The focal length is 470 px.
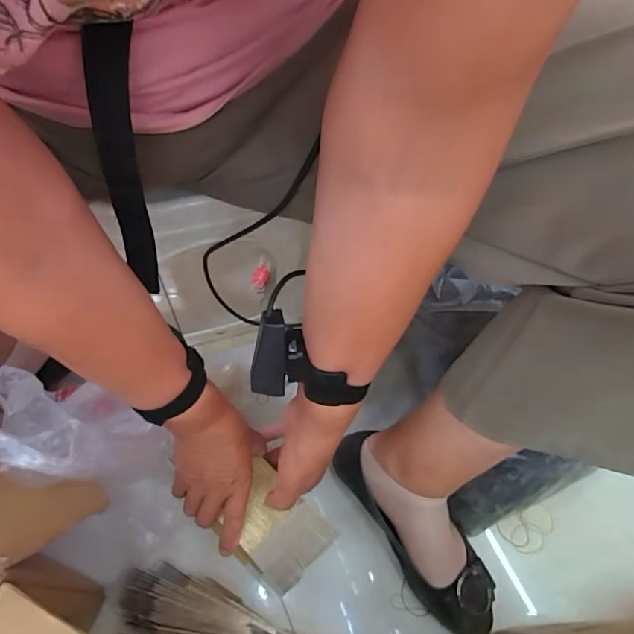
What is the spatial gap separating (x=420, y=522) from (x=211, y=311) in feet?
1.36

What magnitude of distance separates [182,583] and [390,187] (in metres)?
0.41

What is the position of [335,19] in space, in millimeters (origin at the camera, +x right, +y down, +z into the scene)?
(8, -187, 328)

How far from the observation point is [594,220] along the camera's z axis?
11.42 inches

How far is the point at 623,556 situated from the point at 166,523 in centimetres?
62.3

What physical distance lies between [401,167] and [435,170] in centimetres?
1.7

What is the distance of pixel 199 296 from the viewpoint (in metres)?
0.71

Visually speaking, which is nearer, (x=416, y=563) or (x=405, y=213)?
(x=405, y=213)

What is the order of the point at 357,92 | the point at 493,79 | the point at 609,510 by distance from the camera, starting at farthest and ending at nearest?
the point at 609,510
the point at 357,92
the point at 493,79

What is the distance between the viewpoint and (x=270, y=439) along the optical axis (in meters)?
0.53

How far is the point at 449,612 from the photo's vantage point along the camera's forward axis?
48.5 centimetres

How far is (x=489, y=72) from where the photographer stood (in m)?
0.21

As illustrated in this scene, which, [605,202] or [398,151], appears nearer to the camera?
[398,151]

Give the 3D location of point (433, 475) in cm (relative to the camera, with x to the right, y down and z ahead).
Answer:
(11.5, 16.3, 47.3)

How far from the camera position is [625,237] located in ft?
0.94

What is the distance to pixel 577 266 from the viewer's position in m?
0.32

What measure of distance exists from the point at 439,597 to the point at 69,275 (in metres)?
0.48

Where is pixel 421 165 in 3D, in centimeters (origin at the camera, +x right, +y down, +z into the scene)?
(5.1, -7.5, 25.6)

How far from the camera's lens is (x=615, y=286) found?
1.025 ft

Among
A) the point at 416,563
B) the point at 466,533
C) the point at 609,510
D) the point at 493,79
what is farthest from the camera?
the point at 609,510

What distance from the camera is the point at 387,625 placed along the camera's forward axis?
51.8 centimetres

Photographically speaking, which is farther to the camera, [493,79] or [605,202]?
[605,202]

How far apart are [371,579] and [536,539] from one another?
0.722ft
